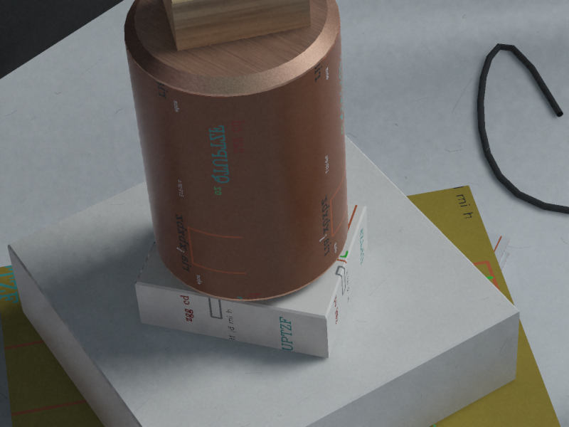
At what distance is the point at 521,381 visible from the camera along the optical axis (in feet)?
2.32

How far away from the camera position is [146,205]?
2.391ft

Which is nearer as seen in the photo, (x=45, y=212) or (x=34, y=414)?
(x=34, y=414)

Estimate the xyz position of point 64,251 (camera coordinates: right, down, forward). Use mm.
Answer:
(-89, 15, 713)

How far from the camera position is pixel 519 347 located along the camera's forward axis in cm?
72.0

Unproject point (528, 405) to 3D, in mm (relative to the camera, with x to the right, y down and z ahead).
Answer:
(97, 76, 700)

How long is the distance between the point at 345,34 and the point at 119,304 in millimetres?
261

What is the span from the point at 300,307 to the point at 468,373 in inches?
3.07

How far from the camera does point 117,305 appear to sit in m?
0.69

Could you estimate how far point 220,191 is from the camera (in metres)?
0.61

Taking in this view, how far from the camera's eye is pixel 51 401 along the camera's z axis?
28.11 inches

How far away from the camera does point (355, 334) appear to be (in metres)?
0.67

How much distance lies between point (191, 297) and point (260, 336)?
0.099 ft

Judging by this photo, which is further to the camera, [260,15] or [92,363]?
[92,363]

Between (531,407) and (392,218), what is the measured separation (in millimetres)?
94

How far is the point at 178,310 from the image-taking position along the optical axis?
2.201ft

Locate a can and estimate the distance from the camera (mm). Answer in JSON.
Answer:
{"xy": [242, 152], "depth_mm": 598}

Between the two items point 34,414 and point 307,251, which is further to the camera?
point 34,414
